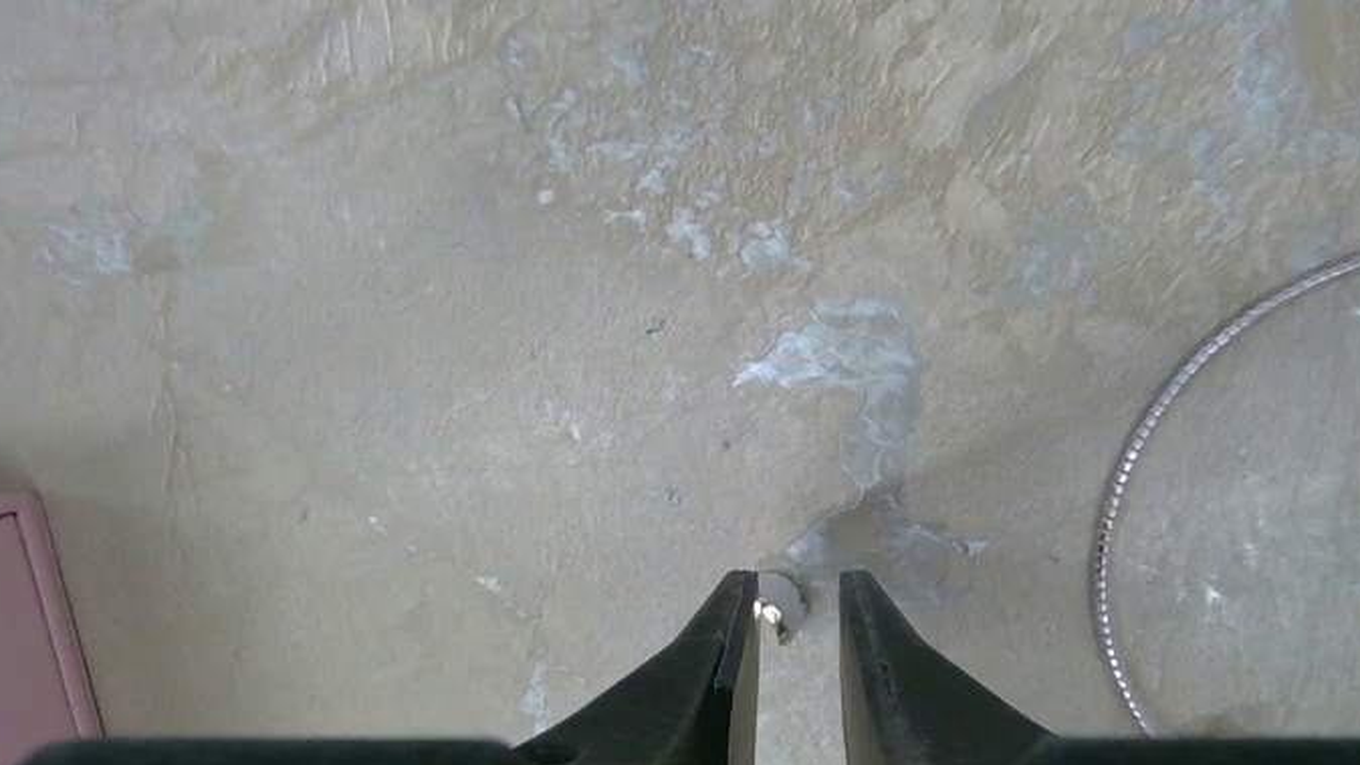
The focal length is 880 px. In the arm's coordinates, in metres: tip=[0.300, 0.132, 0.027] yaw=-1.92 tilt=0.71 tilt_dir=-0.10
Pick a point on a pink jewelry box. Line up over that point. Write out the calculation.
Pink jewelry box: pixel (15, 705)
Where the gripper would land: (819, 557)
Offset right in the image ≈ -0.175 m
Offset up in the image ≈ -0.038 m
Image right, in the arm's axes = (cos(yaw), sin(yaw)) = (cos(-1.92), sin(-1.92)) = (-0.342, -0.940)
Image up, in the arm's axes = (-sin(yaw), cos(yaw)) = (0.940, -0.342)
Move = offset right × image right + offset up × image up = -0.175 × (-0.342, -0.940) + (-0.038) × (0.940, -0.342) = (0.024, 0.177) m
Target = tip + move = (0.300, 0.132) + (0.024, 0.177) = (0.324, 0.309) m
Length of the move = √(0.024² + 0.177²) = 0.179 m
Lined up already (within 0.02 m)? 0.179 ≥ 0.02, so no
